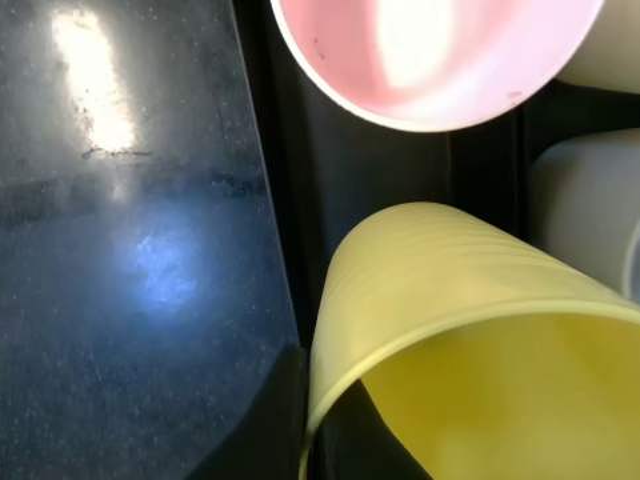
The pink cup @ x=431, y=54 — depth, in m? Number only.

0.177

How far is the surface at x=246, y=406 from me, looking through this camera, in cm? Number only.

7.5

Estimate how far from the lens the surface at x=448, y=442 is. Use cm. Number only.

11.1

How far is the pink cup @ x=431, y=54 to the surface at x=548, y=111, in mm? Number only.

52

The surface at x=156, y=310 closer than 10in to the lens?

yes

